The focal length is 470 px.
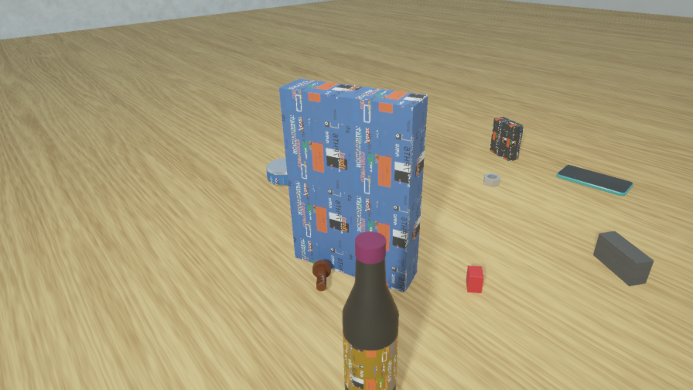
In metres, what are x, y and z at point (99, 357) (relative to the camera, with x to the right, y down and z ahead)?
(-0.332, 0.218, 0.627)

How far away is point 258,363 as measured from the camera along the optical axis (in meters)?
0.611

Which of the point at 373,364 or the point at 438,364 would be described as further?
the point at 438,364

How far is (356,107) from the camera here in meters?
0.617

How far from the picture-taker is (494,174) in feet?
3.391

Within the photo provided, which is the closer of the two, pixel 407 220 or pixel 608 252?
pixel 407 220

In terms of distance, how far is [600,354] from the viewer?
2.004 feet

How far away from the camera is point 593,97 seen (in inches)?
60.69

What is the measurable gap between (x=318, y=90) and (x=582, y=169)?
2.359ft

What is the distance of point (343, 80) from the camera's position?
70.71 inches

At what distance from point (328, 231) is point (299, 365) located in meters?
0.216

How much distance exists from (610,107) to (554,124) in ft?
0.867

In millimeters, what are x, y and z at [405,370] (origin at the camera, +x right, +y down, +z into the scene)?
(76, 224, 596)

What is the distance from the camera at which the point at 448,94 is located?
63.34 inches

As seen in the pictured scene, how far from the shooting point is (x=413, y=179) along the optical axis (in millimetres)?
640

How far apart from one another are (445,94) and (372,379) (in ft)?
4.217

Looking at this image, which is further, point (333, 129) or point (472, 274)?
point (472, 274)
